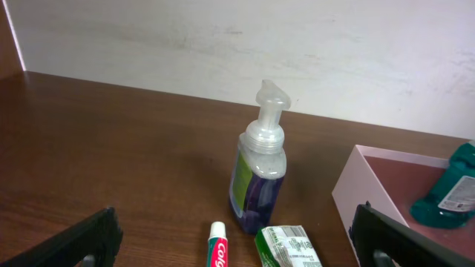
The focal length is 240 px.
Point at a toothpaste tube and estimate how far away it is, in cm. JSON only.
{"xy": [217, 240], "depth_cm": 25.0}
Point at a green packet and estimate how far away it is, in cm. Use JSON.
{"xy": [286, 249], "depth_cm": 23.8}
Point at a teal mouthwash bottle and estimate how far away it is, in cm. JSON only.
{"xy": [444, 210], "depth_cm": 32.2}
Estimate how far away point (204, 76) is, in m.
0.60
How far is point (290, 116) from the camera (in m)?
0.61
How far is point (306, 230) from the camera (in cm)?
30.7
